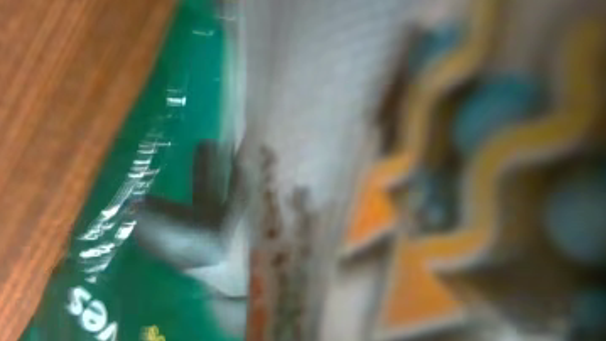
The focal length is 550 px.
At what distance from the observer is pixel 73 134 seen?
0.507ft

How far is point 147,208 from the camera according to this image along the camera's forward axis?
149mm

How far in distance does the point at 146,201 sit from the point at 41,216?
33mm

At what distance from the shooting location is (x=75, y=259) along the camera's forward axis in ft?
0.502

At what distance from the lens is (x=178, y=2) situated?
15.2 cm

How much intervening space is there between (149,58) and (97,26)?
0.019m

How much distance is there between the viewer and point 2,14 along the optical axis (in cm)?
16.2

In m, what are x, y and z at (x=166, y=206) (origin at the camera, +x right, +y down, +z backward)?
(-0.037, 0.010, -0.147)

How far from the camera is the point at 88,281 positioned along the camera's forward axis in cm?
15.1

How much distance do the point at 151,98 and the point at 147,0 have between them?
28 mm

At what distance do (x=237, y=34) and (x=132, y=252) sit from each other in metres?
0.066

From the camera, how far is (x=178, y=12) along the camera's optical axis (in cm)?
15.2

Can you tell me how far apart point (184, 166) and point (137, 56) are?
0.035 metres

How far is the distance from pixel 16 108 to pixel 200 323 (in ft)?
0.273

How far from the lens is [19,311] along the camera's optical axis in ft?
0.509

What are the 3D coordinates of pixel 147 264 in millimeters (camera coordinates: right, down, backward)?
(-42, 25, -148)

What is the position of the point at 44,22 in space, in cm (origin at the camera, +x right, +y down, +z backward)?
(-7.6, -4.3, -15.9)

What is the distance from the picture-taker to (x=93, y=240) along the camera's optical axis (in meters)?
0.152
